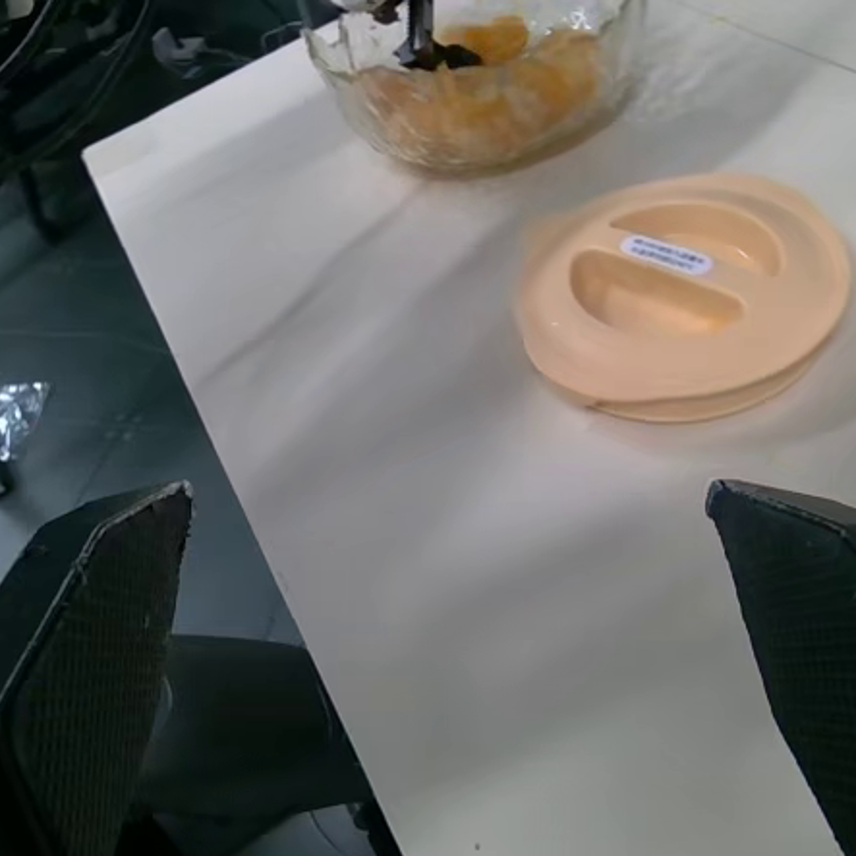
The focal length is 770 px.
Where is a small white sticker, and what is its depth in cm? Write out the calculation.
Position in the image: (681, 259)
Opposite edges: (623, 242), (710, 268)
Size in pixels = sqrt((710 - 623)^2 + (268 - 242)^2) = 91 px
Real size ≈ 3.7 cm
Depth = focal length * real size / size in pixels = 770 * 3.7 / 91 = 31.3 cm
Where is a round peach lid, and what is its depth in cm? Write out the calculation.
Position in the image: (681, 298)
Opposite edges: (520, 327), (850, 272)
Size in pixels = sqrt((850 - 520)^2 + (327 - 272)^2) = 335 px
Real size ≈ 12.6 cm
Depth = focal length * real size / size in pixels = 770 * 12.6 / 335 = 29.0 cm
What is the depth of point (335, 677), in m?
0.27
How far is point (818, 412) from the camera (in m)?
0.27
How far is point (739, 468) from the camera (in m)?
0.27
